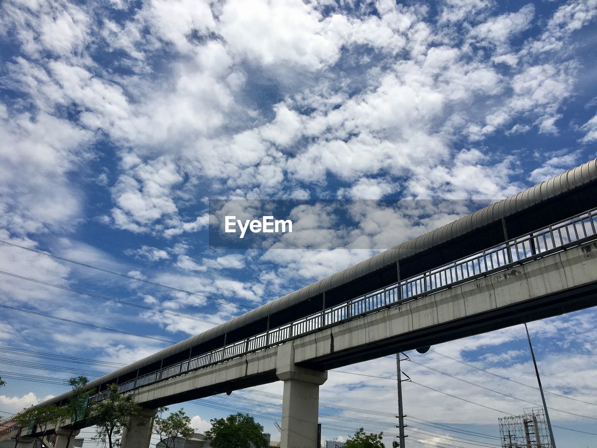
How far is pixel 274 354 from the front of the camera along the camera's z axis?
25.3 meters

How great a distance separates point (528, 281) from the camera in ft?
48.6

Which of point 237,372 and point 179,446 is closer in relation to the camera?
point 237,372

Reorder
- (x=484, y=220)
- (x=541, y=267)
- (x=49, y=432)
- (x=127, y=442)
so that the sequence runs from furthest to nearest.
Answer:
(x=49, y=432) > (x=127, y=442) > (x=484, y=220) > (x=541, y=267)

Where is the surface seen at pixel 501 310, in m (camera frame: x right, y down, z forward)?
(7.12, 3.04, 15.70)

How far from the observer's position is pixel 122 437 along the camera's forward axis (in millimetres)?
40906

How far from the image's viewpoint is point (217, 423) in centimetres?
5466

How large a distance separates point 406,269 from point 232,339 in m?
16.8

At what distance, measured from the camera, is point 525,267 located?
15008mm

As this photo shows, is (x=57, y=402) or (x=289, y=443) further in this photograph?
(x=57, y=402)

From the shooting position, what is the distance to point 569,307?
51.4 feet

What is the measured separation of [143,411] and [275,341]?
2278 centimetres

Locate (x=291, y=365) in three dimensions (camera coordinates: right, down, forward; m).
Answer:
(-0.36, 7.49, 23.64)

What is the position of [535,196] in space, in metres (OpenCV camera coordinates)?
(8.47, -0.99, 15.98)

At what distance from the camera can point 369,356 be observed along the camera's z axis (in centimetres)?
2250

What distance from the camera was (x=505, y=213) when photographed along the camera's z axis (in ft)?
55.1

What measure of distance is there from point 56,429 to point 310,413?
46.9 metres

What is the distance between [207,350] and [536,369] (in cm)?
2407

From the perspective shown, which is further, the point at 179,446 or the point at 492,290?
the point at 179,446

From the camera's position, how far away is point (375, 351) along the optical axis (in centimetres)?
2183

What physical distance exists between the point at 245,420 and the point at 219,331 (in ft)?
93.5

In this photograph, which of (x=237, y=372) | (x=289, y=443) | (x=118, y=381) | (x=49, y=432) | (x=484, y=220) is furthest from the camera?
(x=49, y=432)

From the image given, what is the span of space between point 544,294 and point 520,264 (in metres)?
1.30
